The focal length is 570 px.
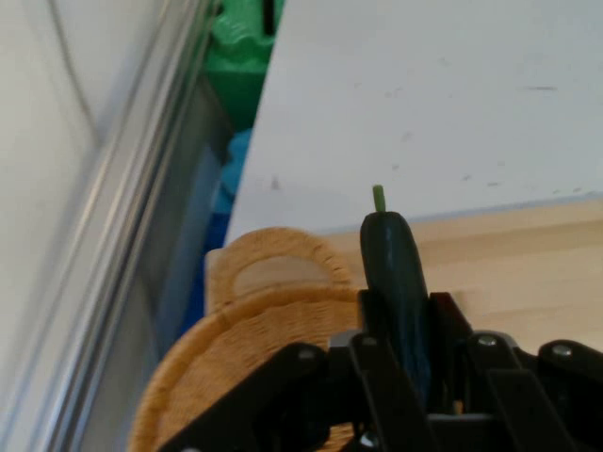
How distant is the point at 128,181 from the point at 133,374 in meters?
0.307

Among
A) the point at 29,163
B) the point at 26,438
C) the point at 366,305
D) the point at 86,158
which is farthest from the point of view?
the point at 86,158

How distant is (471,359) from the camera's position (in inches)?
5.10

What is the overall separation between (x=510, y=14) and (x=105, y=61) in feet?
1.565

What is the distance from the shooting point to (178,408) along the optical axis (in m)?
0.441

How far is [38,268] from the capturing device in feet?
2.051

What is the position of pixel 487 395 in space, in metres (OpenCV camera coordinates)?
(0.036, 0.033, 0.113)

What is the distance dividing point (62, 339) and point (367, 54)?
0.450 metres

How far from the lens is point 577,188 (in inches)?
20.73

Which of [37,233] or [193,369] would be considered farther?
[37,233]

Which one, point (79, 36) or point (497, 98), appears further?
point (79, 36)

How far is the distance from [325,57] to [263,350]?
0.356m

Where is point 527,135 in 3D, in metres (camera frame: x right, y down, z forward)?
(0.220, -0.088, 0.561)

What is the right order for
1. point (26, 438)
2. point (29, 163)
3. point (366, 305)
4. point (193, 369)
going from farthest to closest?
point (29, 163) → point (26, 438) → point (193, 369) → point (366, 305)

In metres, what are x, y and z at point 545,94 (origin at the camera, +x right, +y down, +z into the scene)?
(0.244, -0.132, 0.578)

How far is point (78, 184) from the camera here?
0.680m

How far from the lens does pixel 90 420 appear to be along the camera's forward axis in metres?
0.627

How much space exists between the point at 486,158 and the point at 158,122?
1.248 ft

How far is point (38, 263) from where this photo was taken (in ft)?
2.051

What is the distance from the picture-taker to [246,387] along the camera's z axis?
118 mm

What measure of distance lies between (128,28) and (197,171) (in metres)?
0.276

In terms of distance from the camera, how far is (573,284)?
47.1 centimetres

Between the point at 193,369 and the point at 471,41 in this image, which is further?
the point at 471,41
